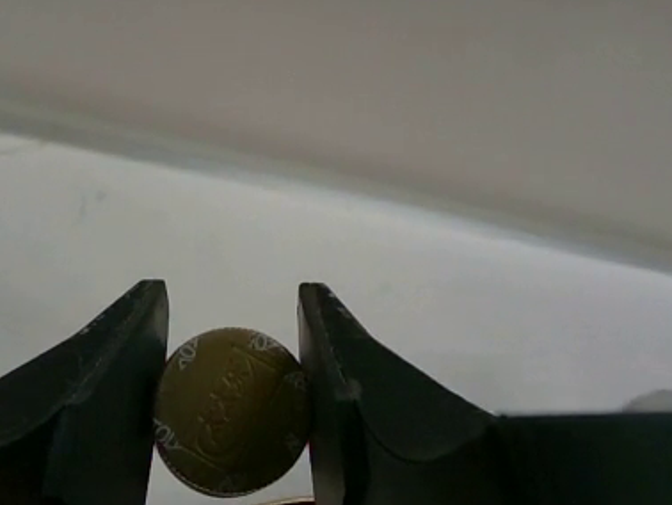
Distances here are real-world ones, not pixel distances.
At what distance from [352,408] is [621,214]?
2.200 feet

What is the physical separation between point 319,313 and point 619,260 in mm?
654

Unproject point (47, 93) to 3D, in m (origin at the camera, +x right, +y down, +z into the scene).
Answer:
(-0.252, -0.139, 0.576)

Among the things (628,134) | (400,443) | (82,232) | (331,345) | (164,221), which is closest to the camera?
(400,443)

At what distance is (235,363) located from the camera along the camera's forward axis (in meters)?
0.118

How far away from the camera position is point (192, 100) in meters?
0.583

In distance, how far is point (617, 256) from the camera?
2.349ft

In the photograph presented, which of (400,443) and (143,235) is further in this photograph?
(143,235)

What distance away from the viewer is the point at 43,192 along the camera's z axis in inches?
20.80

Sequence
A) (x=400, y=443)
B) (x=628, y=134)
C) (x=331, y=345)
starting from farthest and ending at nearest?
(x=628, y=134), (x=331, y=345), (x=400, y=443)

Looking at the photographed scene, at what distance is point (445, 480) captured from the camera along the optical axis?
0.153 feet

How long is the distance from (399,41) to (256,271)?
0.210 meters

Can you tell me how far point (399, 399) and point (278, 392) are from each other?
3.8cm

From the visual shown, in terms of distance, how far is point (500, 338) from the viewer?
1.969ft

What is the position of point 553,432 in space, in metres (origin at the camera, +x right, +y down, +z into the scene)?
(0.010, 0.008, 0.034)

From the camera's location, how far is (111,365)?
93 millimetres

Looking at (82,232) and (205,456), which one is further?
(82,232)

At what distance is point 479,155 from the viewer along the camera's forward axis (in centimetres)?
63.2

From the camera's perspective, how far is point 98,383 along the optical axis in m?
0.086

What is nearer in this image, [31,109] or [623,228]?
[31,109]

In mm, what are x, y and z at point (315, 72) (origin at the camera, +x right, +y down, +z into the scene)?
(-17, -146, 556)

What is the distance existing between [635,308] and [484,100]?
254 millimetres

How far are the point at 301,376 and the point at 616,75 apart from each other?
0.516m
